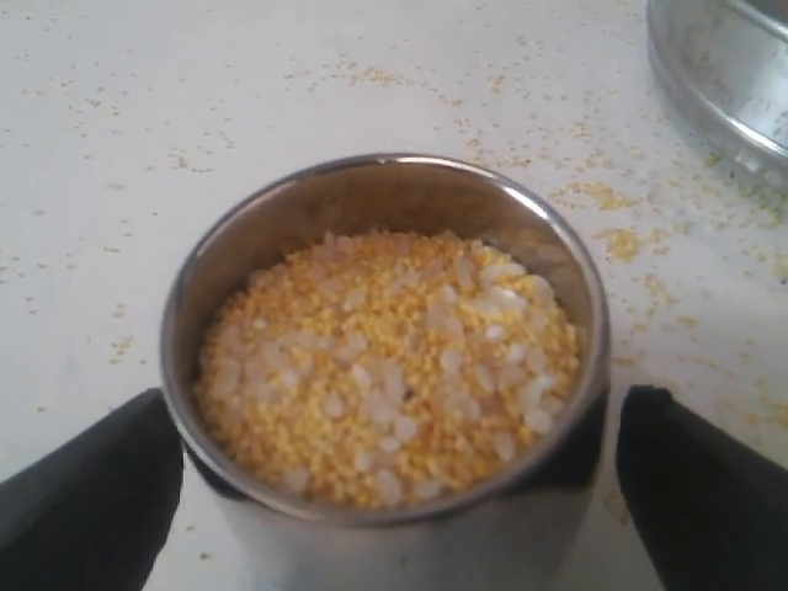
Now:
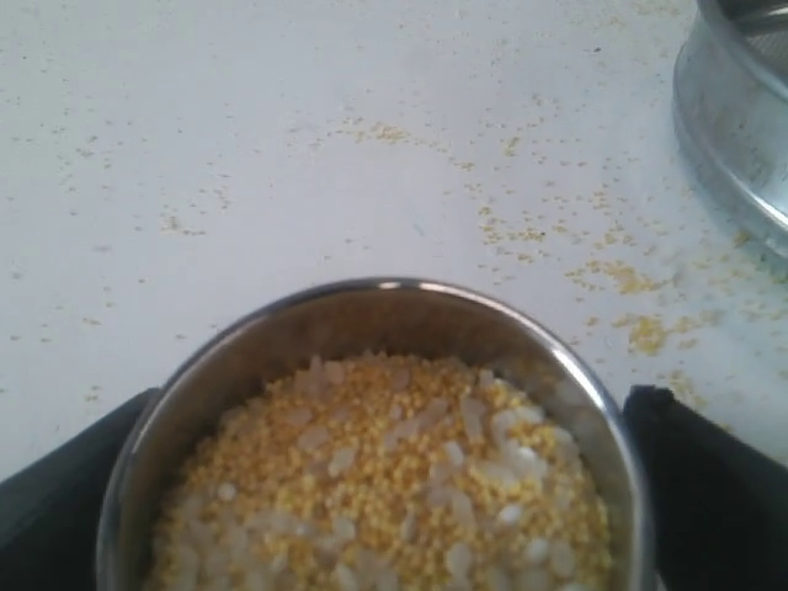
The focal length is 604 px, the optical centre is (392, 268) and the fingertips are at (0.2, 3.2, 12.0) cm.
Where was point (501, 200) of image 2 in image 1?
[488, 132]
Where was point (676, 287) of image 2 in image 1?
[650, 203]
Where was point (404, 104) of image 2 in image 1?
[395, 49]
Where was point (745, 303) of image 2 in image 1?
[714, 215]
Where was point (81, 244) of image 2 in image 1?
[96, 183]
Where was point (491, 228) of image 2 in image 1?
[479, 157]
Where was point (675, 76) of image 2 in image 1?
[648, 12]
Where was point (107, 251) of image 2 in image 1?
[121, 189]
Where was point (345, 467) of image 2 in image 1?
[357, 305]
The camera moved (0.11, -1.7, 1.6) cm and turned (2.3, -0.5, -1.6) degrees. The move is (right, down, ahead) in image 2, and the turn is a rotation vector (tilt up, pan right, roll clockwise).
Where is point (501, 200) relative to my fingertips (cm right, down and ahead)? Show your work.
In image 1: (488, 132)
Lens distortion: small
Corrected for the turn = (488, 132) rotated by (-2.3, 0.5, 1.6) degrees = (496, 160)
Disparity in y = 160 − 200 = -40 px
Pixels from centre = 160 − 268 = -108 px
Depth = (focal length × move down − pixels from centre × move ahead) ÷ disparity = (604 × (-1.7) − (-108) × 1.6) ÷ (-40) = (-1026.8 − (-172.8)) ÷ (-40) = -854 ÷ (-40) = 21.4 cm
Right of the camera = (x − centre x) × depth ÷ focal length = (501 − 392) × 21.4 ÷ 604 = 3.9 cm
Down from the camera = (y − centre y) × depth ÷ focal length = (200 − 268) × 21.4 ÷ 604 = -2.4 cm
Offset = (right, down, depth) − fingertips = (3.9, -2.4, 21.4) − (0.2, 3.2, 12.0) = (3.7, -5.6, 9.4) cm
Would the fingertips close on that exact spot? no
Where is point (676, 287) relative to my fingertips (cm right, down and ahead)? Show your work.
In image 1: (650, 203)
Lens distortion: small
Corrected for the turn = (650, 203) rotated by (-2.3, 0.5, 1.6) degrees = (657, 235)
Disparity in y = 235 − 287 = -52 px
Pixels from centre = 235 − 268 = -33 px
Depth = (focal length × move down − pixels from centre × move ahead) ÷ disparity = (604 × (-1.7) − (-33) × 1.6) ÷ (-52) = (-1026.8 − (-52.8)) ÷ (-52) = -974 ÷ (-52) = 18.7 cm
Right of the camera = (x − centre x) × depth ÷ focal length = (676 − 392) × 18.7 ÷ 604 = 8.8 cm
Down from the camera = (y − centre y) × depth ÷ focal length = (287 − 268) × 18.7 ÷ 604 = 0.6 cm
Offset = (right, down, depth) − fingertips = (8.8, 0.6, 18.7) − (0.2, 3.2, 12.0) = (8.6, -2.6, 6.7) cm
Would the fingertips close on that exact spot? no
